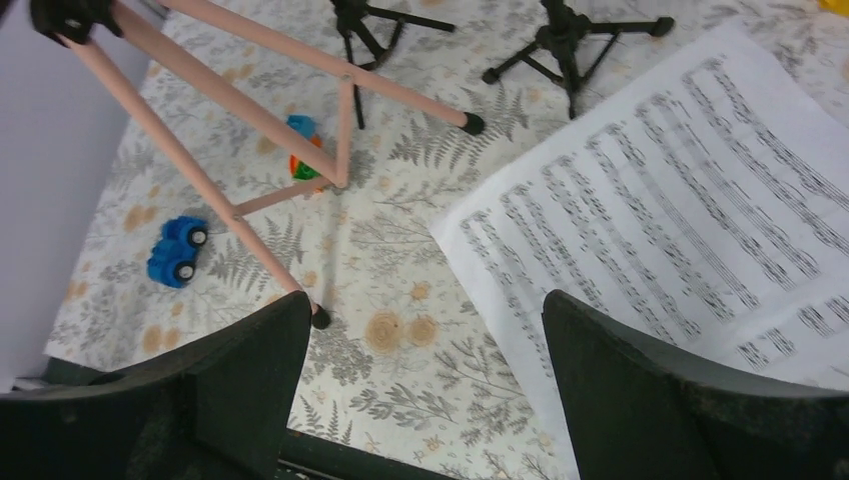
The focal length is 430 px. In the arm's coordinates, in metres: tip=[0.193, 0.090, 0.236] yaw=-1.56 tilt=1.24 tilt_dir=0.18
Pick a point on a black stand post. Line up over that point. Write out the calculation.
Black stand post: pixel (570, 25)
Where the gripper would land: (556, 350)
Error right in the picture ≈ 0.049 m
Error up in the picture ≈ 0.229 m
Picture right, in the arm's axes = (cos(yaw), sin(yaw)) = (cos(-1.56), sin(-1.56)) = (0.011, -1.000)
Picture up, in the arm's axes = (-sin(yaw), cos(yaw)) = (1.000, 0.011)
Move = error right × picture right + error up × picture up = 0.049 × (0.011, -1.000) + 0.229 × (1.000, 0.011) = (0.230, -0.046) m
Target = tip + move = (0.193, 0.090) + (0.230, -0.046) = (0.423, 0.044) m
Length of the move = √(0.230² + (-0.046)²) = 0.235 m
Lined up before the move (within 0.02 m)? 0.235 ≥ 0.02, so no
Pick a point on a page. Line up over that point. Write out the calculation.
Page: pixel (667, 212)
Where the gripper would land: (556, 350)
Error right in the picture ≈ 0.096 m
Error up in the picture ≈ 0.103 m
Picture right, in the arm's axes = (cos(yaw), sin(yaw)) = (cos(-1.56), sin(-1.56)) = (0.011, -1.000)
Picture up, in the arm's axes = (-sin(yaw), cos(yaw)) = (1.000, 0.011)
Move = error right × picture right + error up × picture up = 0.096 × (0.011, -1.000) + 0.103 × (1.000, 0.011) = (0.104, -0.095) m
Target = tip + move = (0.193, 0.090) + (0.104, -0.095) = (0.297, -0.005) m
Length of the move = √(0.104² + (-0.095)²) = 0.141 m
Lined up before the move (within 0.02 m)? 0.141 ≥ 0.02, so no
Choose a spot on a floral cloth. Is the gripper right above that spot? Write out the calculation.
Floral cloth: pixel (410, 395)
Where the gripper would land: (556, 350)
Error right in the picture ≈ -0.132 m
Error up in the picture ≈ -0.034 m
Picture right, in the arm's axes = (cos(yaw), sin(yaw)) = (cos(-1.56), sin(-1.56)) = (0.011, -1.000)
Picture up, in the arm's axes = (-sin(yaw), cos(yaw)) = (1.000, 0.011)
Move = error right × picture right + error up × picture up = -0.132 × (0.011, -1.000) + (-0.034) × (1.000, 0.011) = (-0.035, 0.132) m
Target = tip + move = (0.193, 0.090) + (-0.035, 0.132) = (0.158, 0.222) m
Length of the move = √((-0.035)² + 0.132²) = 0.137 m
Lined up (within 0.02 m)? 0.137 ≥ 0.02, so no
